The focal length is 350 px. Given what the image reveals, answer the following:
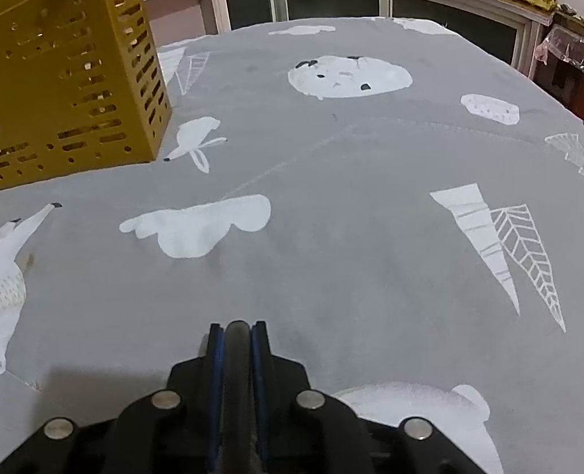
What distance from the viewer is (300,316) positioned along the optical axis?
13.8cm

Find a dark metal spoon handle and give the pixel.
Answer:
(236, 408)

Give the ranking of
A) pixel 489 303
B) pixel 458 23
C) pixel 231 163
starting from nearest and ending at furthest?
1. pixel 489 303
2. pixel 231 163
3. pixel 458 23

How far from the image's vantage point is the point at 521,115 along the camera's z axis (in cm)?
24.5

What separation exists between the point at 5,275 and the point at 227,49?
1.001 feet

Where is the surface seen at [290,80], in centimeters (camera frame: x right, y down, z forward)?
(0.2, -13.2, 27.7)

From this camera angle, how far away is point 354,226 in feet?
0.55

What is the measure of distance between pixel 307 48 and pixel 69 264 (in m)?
0.30

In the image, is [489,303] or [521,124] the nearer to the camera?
[489,303]

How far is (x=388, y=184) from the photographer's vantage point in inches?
7.41

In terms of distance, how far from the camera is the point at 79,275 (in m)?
0.15

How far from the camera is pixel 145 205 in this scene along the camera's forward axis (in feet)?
0.60

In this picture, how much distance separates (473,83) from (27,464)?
38.3 cm

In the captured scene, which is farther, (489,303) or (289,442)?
(489,303)

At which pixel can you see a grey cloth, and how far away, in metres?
[347,210], 0.176 metres

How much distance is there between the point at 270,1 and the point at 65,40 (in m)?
1.45

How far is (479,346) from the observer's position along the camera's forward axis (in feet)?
0.41

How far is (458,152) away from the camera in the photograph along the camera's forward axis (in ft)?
0.68

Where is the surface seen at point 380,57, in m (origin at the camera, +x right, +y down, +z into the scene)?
(0.095, -0.179, 0.315)
